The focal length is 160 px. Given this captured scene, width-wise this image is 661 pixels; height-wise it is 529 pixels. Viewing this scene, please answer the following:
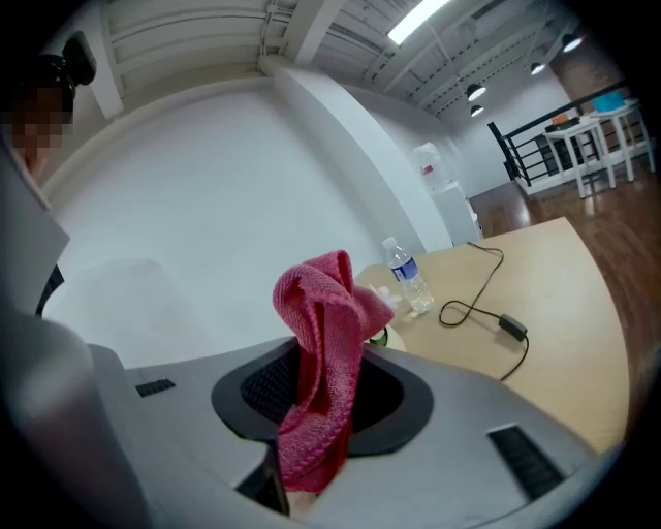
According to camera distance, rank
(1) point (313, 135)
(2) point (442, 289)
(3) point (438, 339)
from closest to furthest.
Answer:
(3) point (438, 339) → (2) point (442, 289) → (1) point (313, 135)

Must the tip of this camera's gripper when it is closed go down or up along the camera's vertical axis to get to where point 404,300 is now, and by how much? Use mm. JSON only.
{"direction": "down", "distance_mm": 76}

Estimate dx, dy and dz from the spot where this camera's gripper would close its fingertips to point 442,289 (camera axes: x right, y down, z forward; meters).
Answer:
(0.355, 0.030, 0.289)

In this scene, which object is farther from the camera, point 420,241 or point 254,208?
point 420,241

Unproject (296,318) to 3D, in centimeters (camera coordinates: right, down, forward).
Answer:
(-1.7, 3.5, 9.0)

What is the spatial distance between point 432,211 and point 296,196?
3.681ft

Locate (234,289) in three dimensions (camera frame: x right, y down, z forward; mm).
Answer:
(-438, 135, 683)

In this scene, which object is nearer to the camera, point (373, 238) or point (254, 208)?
point (254, 208)

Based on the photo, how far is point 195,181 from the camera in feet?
2.15

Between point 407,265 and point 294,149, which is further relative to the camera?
point 294,149

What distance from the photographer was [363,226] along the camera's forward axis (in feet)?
3.58

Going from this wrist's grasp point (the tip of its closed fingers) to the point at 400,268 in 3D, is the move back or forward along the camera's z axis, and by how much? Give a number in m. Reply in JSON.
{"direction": "forward", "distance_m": 0.248}

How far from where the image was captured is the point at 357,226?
1.07m

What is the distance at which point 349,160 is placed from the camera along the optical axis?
1.00m

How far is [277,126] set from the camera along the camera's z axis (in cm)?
92.2

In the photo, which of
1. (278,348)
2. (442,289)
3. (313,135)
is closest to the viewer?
(278,348)

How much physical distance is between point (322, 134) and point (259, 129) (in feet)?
1.54

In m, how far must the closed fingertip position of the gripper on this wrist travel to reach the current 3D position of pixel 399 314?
0.42

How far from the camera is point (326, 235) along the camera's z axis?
951 millimetres

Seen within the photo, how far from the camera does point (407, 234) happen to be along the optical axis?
3.364 feet

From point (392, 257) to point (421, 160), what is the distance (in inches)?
56.89

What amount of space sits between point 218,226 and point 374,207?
1022 mm

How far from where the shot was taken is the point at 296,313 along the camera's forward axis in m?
0.09

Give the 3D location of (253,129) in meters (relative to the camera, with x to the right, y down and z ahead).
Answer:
(-0.506, -0.930, 0.837)

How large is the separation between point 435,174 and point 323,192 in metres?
1.11

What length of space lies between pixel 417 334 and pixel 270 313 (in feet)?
2.13

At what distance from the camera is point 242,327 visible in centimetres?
66.5
